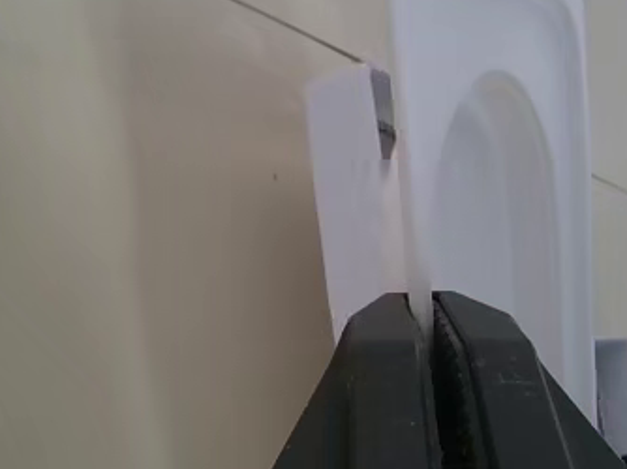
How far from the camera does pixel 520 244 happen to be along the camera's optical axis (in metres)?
0.158

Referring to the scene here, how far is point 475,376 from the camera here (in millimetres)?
72

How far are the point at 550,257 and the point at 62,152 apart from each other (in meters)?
0.112

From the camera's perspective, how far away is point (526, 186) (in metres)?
0.159

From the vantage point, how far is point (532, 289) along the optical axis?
0.523 feet

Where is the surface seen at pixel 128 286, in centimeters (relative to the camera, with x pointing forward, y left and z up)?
(17.1, 4.2, -1.2)

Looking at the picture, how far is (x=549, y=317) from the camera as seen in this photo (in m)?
0.163

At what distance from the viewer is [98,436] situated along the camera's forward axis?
15.4 cm

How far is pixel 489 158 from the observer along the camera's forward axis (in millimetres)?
148

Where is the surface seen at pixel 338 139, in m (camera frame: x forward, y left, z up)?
(0.181, -0.006, 0.023)

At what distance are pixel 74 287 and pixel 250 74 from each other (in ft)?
0.320

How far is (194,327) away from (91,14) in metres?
0.083

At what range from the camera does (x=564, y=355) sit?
166 mm

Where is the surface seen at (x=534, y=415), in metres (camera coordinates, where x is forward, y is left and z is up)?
(0.067, -0.020, -0.017)

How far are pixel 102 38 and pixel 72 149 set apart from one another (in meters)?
0.034

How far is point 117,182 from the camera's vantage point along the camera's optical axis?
178mm
